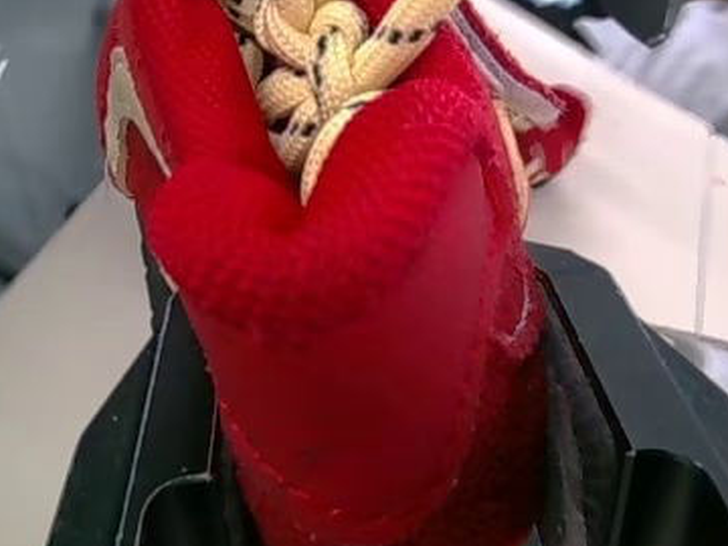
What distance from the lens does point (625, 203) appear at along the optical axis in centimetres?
60.3

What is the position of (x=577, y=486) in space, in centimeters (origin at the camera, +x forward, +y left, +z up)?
(7.1, -1.9, -1.9)

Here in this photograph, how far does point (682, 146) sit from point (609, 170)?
113 millimetres

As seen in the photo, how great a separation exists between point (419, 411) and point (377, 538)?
0.57 inches

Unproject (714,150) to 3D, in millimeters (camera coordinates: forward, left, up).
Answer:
(708, -311, 109)

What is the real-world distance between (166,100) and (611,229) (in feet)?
1.81

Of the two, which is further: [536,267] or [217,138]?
[536,267]

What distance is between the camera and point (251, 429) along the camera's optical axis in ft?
0.20

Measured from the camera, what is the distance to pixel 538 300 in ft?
0.25

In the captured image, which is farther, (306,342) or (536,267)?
(536,267)

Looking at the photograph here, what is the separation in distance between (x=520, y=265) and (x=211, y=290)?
3.0 centimetres

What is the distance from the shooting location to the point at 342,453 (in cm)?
6.1

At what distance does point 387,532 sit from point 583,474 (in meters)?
0.02

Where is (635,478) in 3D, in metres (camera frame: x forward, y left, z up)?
(0.064, -0.022, -0.016)

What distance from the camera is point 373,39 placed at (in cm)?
6.5

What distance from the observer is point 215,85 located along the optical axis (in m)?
0.06

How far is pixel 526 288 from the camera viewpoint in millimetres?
74

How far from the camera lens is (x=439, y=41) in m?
0.07

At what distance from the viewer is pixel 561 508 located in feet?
0.24
